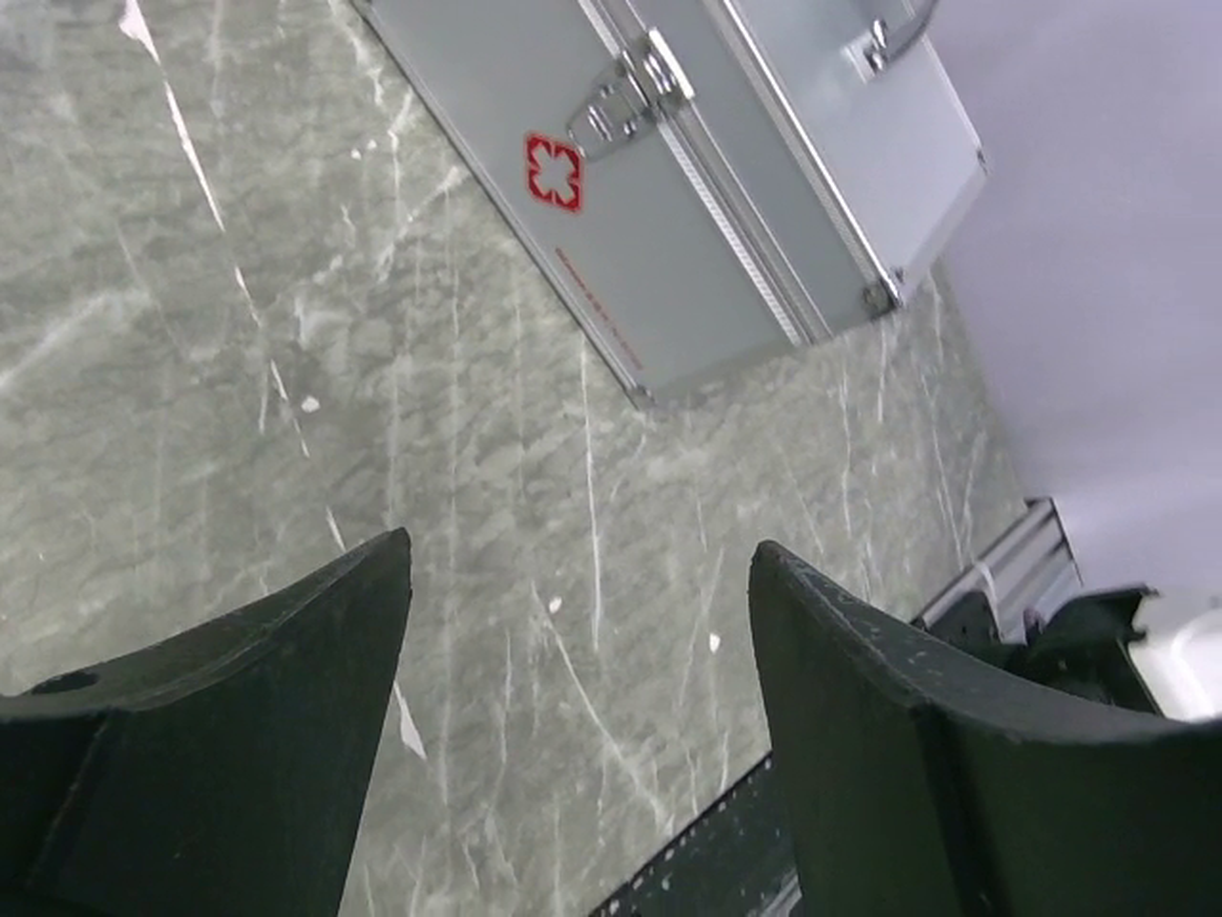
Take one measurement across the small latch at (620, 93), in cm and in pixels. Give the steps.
True size ≈ 2.6 cm
Endpoints: (605, 71), (644, 128)
Size in the image = √((644 − 605)² + (128 − 71)²) = 69 px
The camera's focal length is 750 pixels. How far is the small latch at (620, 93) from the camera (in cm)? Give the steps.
Distance = focal length × true size ÷ size in the image = 750 × 2.6 ÷ 69 = 28.3 cm
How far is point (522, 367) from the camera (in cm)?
37.3
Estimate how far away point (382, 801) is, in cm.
29.2
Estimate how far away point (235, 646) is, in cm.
8.8
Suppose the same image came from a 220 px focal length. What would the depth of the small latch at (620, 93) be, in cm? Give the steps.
Distance = focal length × true size ÷ size in the image = 220 × 2.6 ÷ 69 = 8.3 cm
